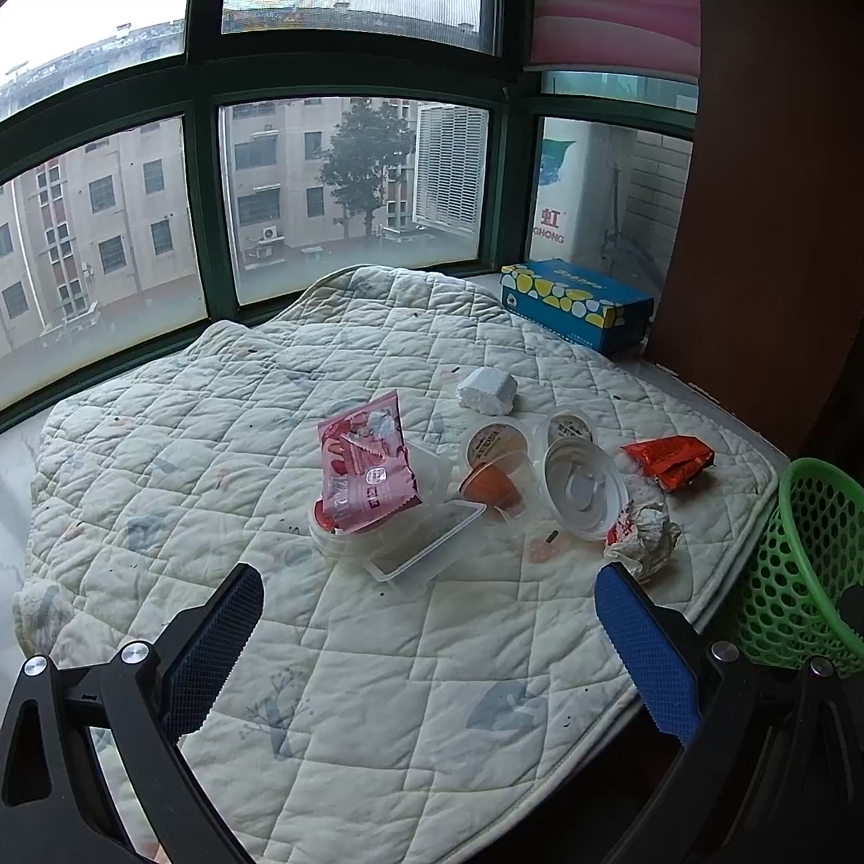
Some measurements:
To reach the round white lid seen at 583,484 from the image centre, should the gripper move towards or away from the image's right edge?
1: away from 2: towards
2
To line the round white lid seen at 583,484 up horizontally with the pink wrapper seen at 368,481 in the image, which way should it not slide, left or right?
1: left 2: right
2
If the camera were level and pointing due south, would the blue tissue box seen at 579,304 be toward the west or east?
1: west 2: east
1
